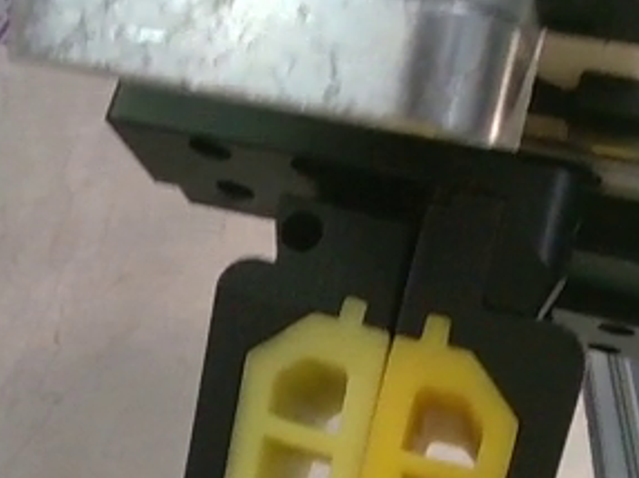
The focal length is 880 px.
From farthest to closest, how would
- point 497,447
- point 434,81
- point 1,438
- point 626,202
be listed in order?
1. point 1,438
2. point 626,202
3. point 497,447
4. point 434,81

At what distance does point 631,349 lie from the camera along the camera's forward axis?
0.160 metres

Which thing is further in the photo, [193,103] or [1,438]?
[1,438]

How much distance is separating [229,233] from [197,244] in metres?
0.018

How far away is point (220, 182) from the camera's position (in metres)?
0.143

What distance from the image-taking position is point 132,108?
129 mm

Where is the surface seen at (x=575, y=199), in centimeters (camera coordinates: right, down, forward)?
(3.5, -0.5, 12.1)

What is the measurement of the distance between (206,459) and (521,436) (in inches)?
1.78

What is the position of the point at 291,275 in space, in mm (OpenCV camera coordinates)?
(-4, 5, 126)

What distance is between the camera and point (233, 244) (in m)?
0.471

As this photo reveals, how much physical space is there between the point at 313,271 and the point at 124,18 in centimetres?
5.7

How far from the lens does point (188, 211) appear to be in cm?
49.7

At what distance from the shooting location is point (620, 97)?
12.2 centimetres

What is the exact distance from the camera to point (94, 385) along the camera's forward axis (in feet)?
1.290

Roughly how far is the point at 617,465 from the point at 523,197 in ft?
0.883

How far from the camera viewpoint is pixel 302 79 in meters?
0.072

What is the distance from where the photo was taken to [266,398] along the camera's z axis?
4.89 inches

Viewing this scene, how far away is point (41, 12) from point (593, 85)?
0.251 ft

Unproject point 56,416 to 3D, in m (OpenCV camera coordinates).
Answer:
(-0.115, 0.078, 0.379)

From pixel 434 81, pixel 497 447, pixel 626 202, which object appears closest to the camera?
pixel 434 81

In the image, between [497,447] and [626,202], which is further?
[626,202]
